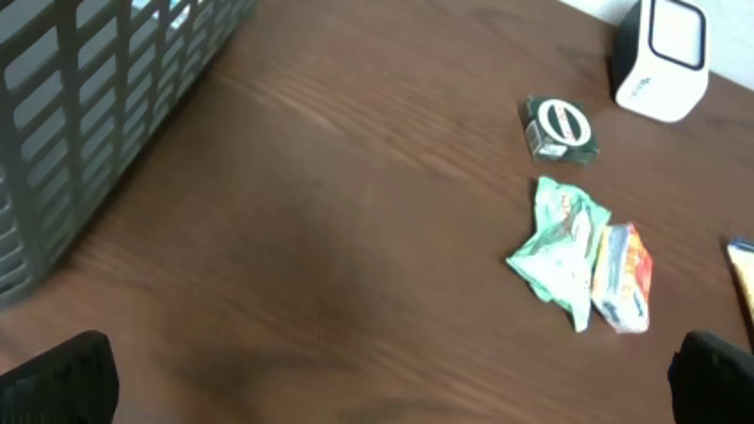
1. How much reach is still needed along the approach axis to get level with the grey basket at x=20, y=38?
10.5 centimeters
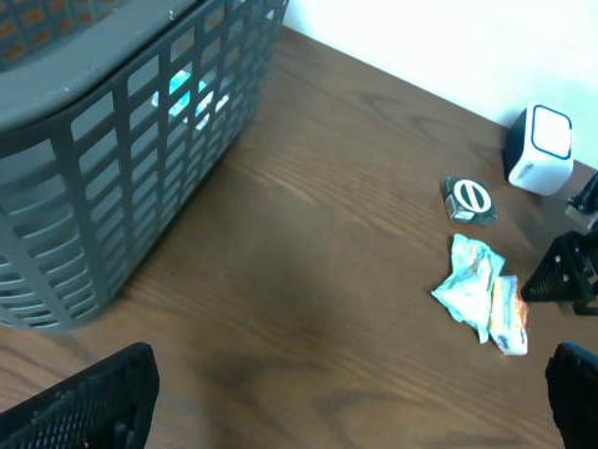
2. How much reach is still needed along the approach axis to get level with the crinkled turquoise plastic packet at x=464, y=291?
29.7 centimeters
